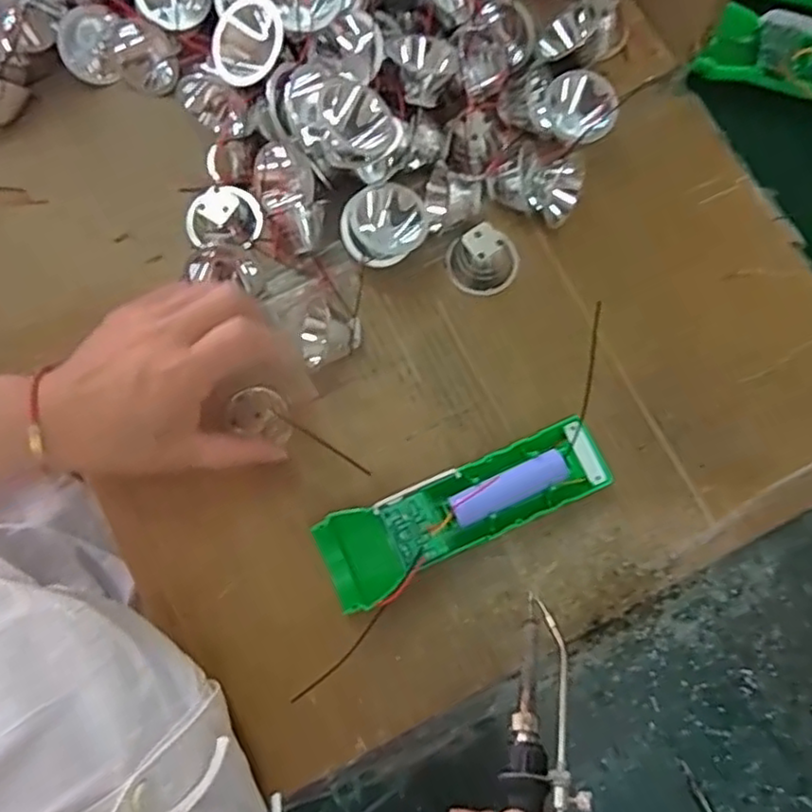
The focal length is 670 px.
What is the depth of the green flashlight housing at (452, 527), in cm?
36.1
